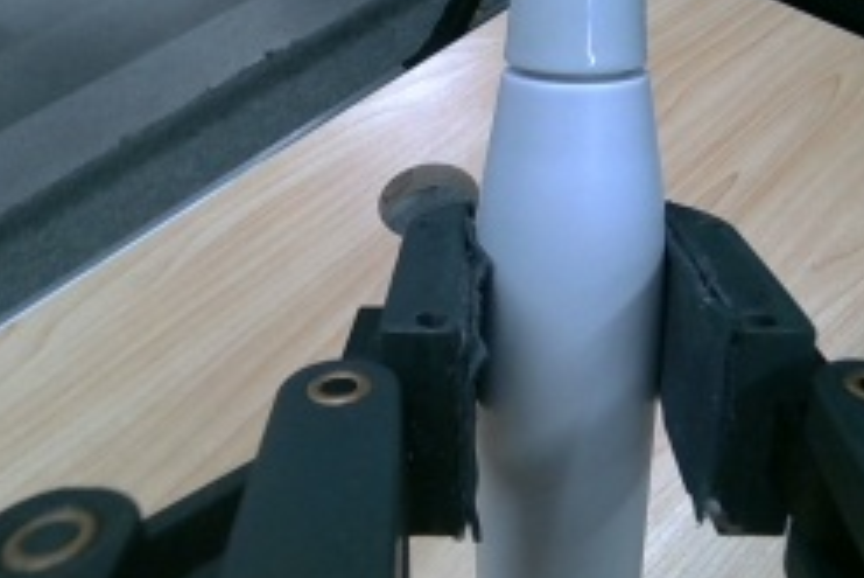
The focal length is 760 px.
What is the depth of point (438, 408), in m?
0.08
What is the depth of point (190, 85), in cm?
140.0
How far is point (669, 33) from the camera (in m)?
0.44
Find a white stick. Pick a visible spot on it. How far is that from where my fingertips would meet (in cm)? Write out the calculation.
Where the fingertips would meet: pixel (551, 275), depth: about 11.4 cm
White stick: pixel (571, 187), depth: about 8.7 cm
Ahead = object depth - fingertip depth = 8.7 - 11.4 = -2.7 cm
Right of the fingertips: about 0.0 cm
Down from the fingertips: about -1.2 cm
Total distance = sqrt(ahead^2 + right^2 + down^2) = sqrt((-2.7)^2 + 0.0^2 + (-1.2)^2) = 3.0 cm
